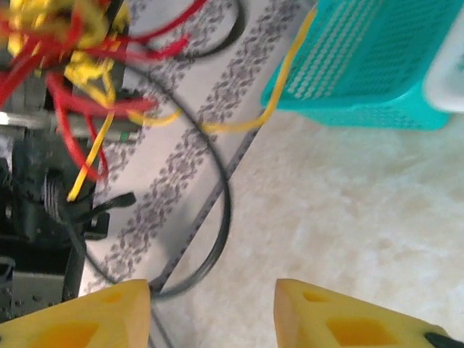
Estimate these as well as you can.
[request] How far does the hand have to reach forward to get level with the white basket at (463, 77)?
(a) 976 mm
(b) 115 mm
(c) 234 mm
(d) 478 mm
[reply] (c) 234 mm
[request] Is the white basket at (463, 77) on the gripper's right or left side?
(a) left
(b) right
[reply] (b) right
